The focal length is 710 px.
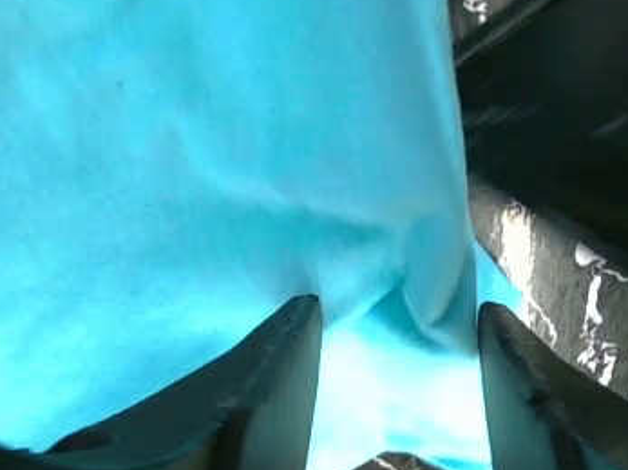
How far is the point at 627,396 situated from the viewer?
0.300 m

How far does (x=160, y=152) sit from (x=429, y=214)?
5.8 centimetres

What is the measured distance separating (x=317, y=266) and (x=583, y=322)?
5.72 inches

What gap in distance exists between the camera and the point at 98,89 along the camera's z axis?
0.140m

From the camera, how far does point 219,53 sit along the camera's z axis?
0.143m

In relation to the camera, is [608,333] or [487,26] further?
[608,333]

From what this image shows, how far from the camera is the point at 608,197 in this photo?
0.381 ft

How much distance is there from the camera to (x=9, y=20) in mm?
131

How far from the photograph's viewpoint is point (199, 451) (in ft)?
0.229

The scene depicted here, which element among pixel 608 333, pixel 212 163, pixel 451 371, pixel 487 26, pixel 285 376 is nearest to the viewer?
pixel 285 376

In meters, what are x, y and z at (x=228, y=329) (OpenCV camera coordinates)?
(-0.019, 0.022, 0.166)

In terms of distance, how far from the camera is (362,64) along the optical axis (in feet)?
0.467

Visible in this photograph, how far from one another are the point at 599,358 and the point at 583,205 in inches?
7.09

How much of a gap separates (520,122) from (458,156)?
0.018m

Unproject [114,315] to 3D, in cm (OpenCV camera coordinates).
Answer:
(-4.3, 1.8, 16.2)

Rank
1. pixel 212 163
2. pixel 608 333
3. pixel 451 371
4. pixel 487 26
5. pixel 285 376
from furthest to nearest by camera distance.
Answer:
pixel 608 333, pixel 451 371, pixel 212 163, pixel 487 26, pixel 285 376

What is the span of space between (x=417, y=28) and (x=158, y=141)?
0.187 ft

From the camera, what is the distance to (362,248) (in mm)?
159

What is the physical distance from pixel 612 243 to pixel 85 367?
0.117m

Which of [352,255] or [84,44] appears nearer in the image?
[84,44]

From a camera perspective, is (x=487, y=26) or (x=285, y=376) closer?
(x=285, y=376)

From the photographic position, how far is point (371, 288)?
0.539 feet

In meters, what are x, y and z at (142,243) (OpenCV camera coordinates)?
(-0.036, 0.002, 0.156)
